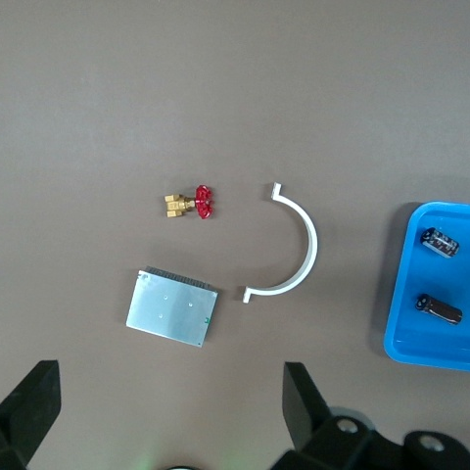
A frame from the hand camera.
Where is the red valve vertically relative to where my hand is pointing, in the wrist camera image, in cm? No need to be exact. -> up by 8 cm
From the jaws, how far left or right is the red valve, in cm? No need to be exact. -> right by 2 cm
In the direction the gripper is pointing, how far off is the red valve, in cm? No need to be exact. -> 42 cm
